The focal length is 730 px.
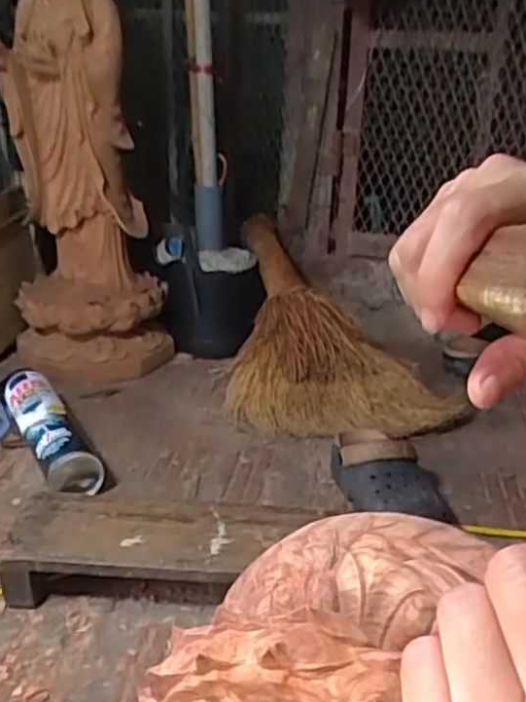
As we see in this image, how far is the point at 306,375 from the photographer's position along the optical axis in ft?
3.408

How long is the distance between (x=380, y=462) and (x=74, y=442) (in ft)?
1.132

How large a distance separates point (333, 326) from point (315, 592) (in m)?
0.765

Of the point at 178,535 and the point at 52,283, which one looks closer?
the point at 178,535

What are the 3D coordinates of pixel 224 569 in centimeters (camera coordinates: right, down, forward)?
(-3.5, 19.5, 63.7)

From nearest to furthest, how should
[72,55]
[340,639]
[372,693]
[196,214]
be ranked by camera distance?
[372,693] < [340,639] < [72,55] < [196,214]

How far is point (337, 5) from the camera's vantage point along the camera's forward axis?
112.1cm

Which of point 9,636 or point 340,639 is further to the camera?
point 9,636

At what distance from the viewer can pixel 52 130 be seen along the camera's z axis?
987 millimetres

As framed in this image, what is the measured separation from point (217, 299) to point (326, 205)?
272 millimetres

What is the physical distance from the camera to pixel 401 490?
76.6cm

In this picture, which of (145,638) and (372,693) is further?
(145,638)

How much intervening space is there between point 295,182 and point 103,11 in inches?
19.20

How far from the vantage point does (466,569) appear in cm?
34.2

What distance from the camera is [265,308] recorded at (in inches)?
44.24

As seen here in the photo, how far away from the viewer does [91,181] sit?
101.6cm

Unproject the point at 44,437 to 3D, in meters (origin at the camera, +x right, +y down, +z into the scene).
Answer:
(-0.252, 0.100, 0.832)

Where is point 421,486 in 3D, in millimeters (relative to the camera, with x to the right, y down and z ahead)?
(171, 146, 776)

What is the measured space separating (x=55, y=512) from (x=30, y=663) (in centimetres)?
14.5

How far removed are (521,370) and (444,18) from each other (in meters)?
0.576

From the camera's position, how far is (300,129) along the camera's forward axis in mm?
1265

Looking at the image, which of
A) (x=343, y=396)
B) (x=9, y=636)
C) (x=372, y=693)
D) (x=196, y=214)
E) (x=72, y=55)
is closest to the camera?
(x=372, y=693)

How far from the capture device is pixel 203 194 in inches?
45.05
